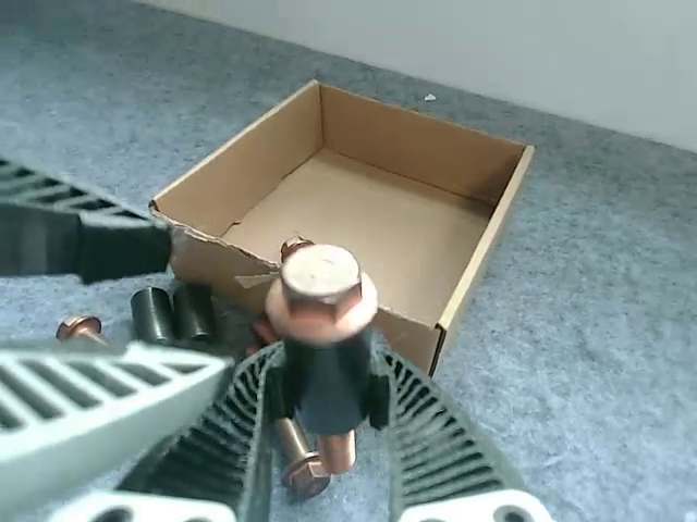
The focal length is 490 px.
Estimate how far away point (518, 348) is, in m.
0.249
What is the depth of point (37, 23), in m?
0.509
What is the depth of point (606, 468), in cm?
20.7
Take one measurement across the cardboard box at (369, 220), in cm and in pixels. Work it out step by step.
Real span ≈ 15.3 cm
Opposite edges: (201, 161), (485, 261)
Span in pixels = √((485 - 201)² + (261 - 161)²) = 301 px
